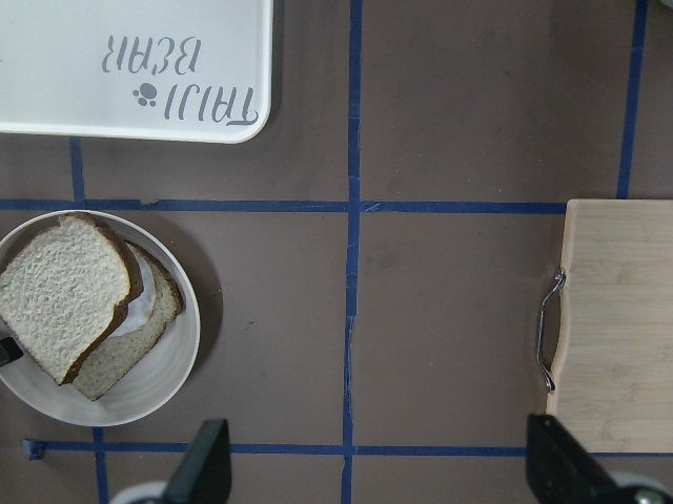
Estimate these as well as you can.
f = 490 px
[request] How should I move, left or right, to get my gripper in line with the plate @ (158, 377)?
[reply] left
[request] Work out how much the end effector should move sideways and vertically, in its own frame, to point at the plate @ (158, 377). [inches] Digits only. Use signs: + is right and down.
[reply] [-7.2, 3.4]
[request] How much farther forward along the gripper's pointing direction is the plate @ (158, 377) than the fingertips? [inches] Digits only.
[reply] 11.4
